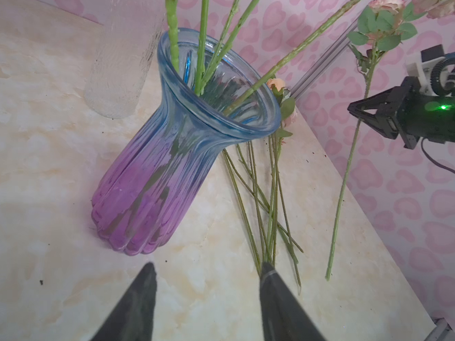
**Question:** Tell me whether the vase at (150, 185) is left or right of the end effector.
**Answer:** left

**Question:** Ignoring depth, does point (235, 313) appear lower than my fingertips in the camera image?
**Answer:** yes

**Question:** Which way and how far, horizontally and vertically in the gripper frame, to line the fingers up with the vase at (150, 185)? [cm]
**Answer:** left: 4.7 cm / down: 3.3 cm

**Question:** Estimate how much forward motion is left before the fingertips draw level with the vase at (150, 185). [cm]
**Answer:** 10.5 cm

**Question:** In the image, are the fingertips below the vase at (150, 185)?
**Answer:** yes

